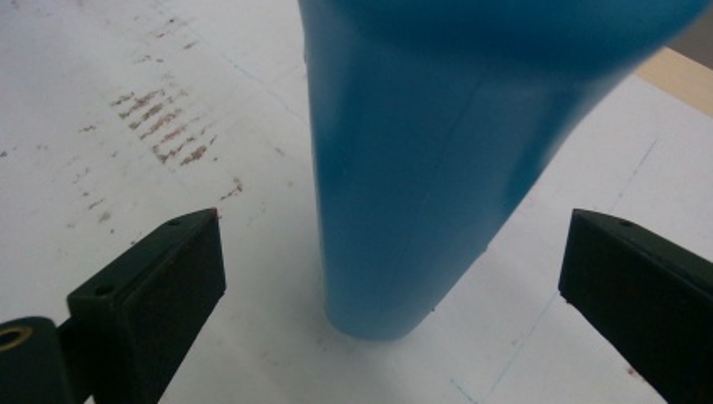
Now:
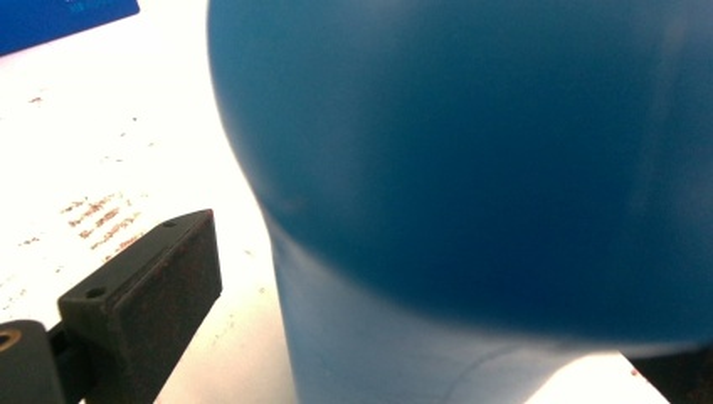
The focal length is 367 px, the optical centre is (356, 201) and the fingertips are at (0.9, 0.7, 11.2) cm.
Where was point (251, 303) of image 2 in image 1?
[280, 195]
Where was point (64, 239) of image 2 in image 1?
[117, 129]
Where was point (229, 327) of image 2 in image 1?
[261, 212]
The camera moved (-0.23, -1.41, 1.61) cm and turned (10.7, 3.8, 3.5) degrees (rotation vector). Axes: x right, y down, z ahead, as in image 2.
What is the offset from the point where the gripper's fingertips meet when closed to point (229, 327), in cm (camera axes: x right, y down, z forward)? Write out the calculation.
In image 1: (261, 212)
Lens distortion: small
Without the rotation = (261, 212) rotated by (-10.7, -3.8, -3.5) degrees = (235, 290)
Parallax in y = 290 - 327 = -37 px
Pixels from centre = 290 - 201 = 89 px
Depth = (focal length * move down - pixels from centre * move ahead) / parallax = (367 * (-1.41) - 89 * 1.61) / (-37) = (-517.47 - 143.29) / (-37) = -660.76 / (-37) = 17.9 cm
Right of the camera = (x - centre x) * depth / focal length = (229 - 356) * 17.9 / 367 = -6.2 cm
Down from the camera = (y - centre y) * depth / focal length = (327 - 201) * 17.9 / 367 = 6.1 cm
Offset = (right, down, depth) - fingertips = (-6.2, 6.1, 17.9) - (0.9, 0.7, 11.2) = (-7.1, 5.4, 6.7) cm
Between the fingers? no
